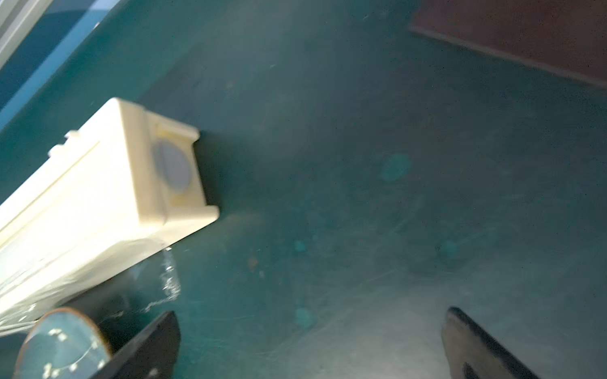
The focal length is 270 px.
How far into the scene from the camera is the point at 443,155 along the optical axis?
0.165m

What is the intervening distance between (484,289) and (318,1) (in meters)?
0.216

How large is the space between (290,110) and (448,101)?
11.0 cm

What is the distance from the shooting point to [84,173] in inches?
8.36

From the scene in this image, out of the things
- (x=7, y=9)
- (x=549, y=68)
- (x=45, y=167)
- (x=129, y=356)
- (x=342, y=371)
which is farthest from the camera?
(x=7, y=9)

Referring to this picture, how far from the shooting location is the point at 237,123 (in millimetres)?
235

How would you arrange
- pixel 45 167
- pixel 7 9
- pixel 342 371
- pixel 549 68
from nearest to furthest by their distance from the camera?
pixel 549 68 → pixel 342 371 → pixel 45 167 → pixel 7 9

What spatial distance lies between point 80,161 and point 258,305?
0.174 metres

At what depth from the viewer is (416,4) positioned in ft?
0.581

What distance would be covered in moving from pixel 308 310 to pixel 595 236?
16.3 cm

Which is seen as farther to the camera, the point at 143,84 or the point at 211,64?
the point at 143,84

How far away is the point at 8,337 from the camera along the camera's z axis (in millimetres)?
390

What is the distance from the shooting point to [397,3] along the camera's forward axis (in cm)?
18.3

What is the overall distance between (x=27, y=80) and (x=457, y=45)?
0.552 meters

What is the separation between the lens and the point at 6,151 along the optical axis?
445 millimetres

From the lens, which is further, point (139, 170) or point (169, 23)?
point (169, 23)

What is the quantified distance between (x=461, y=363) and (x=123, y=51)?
408 millimetres

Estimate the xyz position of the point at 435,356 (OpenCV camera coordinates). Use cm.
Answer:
(7.6, 9.0, 16.0)

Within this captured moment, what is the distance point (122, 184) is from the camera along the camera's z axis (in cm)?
18.8

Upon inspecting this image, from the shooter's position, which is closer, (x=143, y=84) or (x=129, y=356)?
(x=129, y=356)

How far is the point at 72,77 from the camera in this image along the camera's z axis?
37.1 centimetres

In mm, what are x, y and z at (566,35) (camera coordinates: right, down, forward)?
(139, -76, 142)

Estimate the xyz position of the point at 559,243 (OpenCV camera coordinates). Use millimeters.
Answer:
(130, 26, 139)
